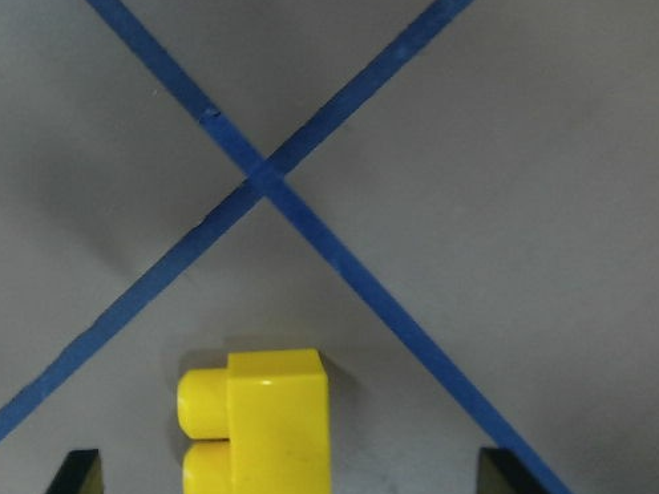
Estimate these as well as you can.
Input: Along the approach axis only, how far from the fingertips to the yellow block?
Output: about 7.0 cm
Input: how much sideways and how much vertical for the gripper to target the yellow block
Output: 0.7 cm left, 3.8 cm down
